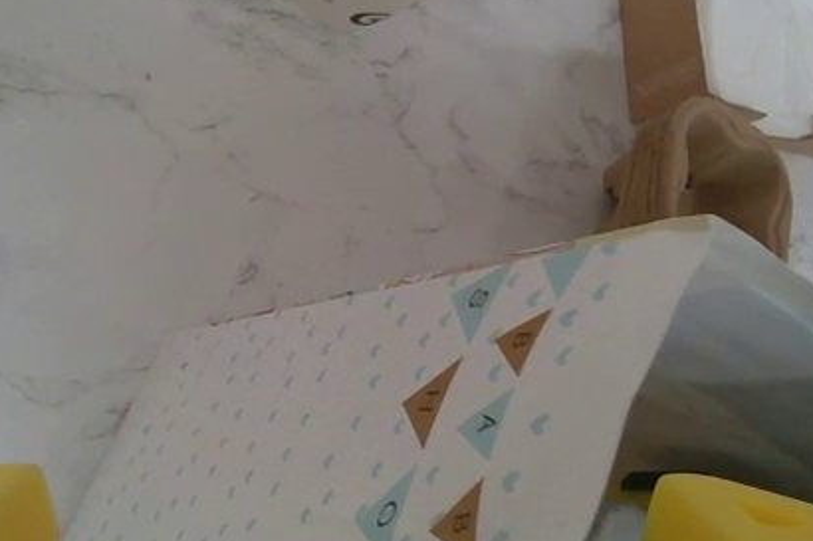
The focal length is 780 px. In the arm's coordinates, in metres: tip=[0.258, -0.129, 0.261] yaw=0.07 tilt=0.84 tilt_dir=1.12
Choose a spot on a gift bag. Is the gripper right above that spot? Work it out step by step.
Gift bag: at (340, 506)
Going straight down, the gripper lands at: (55, 444)
Gap right in the picture ≈ 0.029 m
Gap up in the picture ≈ -0.006 m
Picture right, in the arm's axes = (cos(yaw), sin(yaw)) = (cos(0.07), sin(0.07)) = (0.998, 0.070)
Picture up, in the arm's axes = (-sin(yaw), cos(yaw)) = (-0.070, 0.998)
Move = gap right × picture right + gap up × picture up = 0.029 × (0.998, 0.070) + (-0.006) × (-0.070, 0.998) = (0.029, -0.004) m
Target = tip + move = (0.258, -0.129) + (0.029, -0.004) = (0.287, -0.133) m
Distance to move = √(0.029² + (-0.004)²) = 0.029 m
Lined up (within 0.02 m)? 0.029 ≥ 0.02, so no
